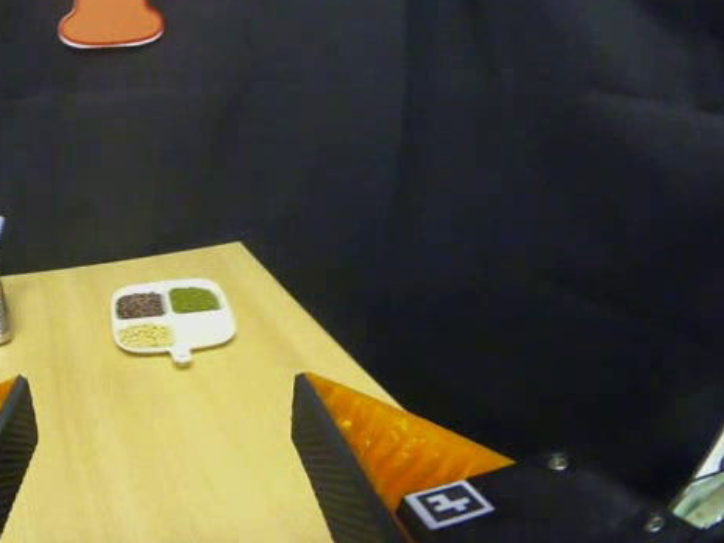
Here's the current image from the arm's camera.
Need depth of the white sectioned dish at column 175, row 317 from the camera. Roughly 60.8 centimeters from the viewpoint.
Need depth of the spot at pixel column 404, row 489 from the camera. Roughly 10.2 centimeters from the viewpoint.
Need depth of the wooden table at column 152, row 531 from the camera. Roughly 35.8 centimeters from the viewpoint.
